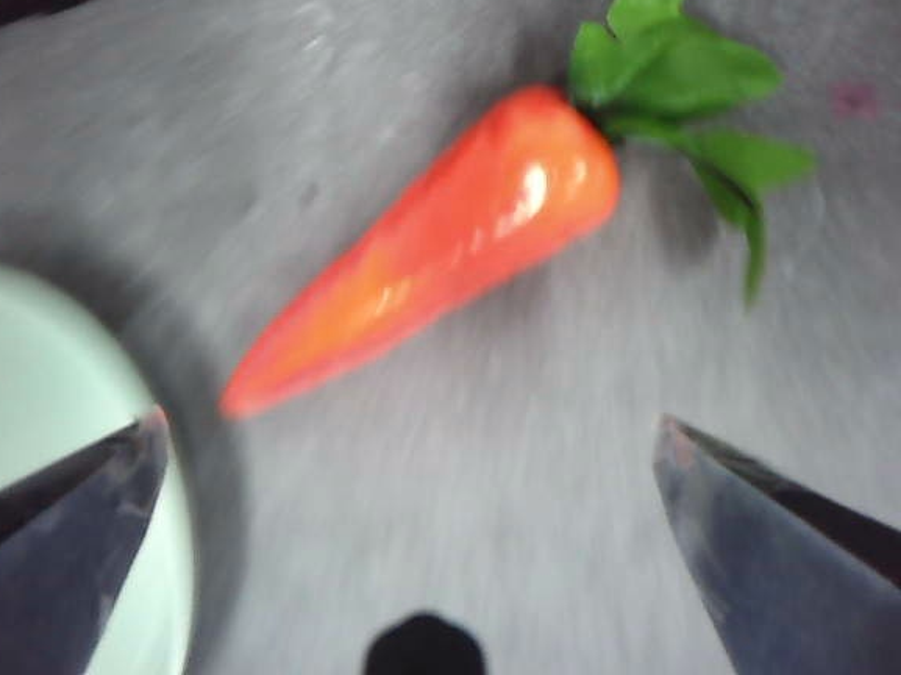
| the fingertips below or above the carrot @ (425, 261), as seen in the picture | Below. |
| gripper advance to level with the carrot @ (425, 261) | 3 inches. |
